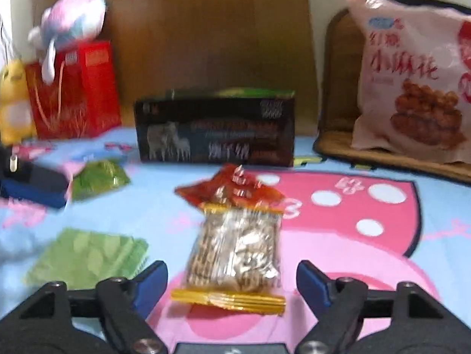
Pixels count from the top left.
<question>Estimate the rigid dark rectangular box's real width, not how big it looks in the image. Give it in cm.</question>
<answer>8 centimetres</answer>
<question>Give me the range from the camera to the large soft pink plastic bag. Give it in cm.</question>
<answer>27 centimetres</answer>
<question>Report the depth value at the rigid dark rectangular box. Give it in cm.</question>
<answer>30 centimetres</answer>
